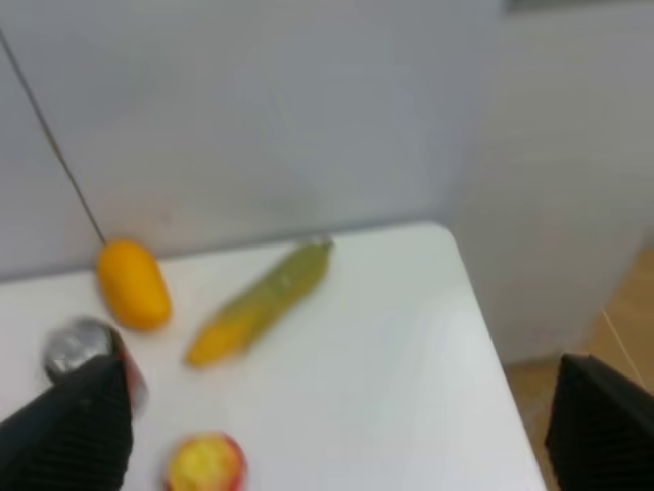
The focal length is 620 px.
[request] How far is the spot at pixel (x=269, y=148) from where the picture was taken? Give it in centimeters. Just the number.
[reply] 57.6
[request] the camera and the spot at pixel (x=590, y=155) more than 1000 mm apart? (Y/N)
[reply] N
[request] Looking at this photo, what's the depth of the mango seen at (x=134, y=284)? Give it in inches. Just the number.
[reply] 24.1
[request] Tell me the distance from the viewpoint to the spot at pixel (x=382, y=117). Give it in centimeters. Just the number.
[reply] 56.7
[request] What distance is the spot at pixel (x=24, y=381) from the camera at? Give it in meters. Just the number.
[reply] 0.615
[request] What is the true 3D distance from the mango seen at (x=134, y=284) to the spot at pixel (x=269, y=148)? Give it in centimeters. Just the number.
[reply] 18.9
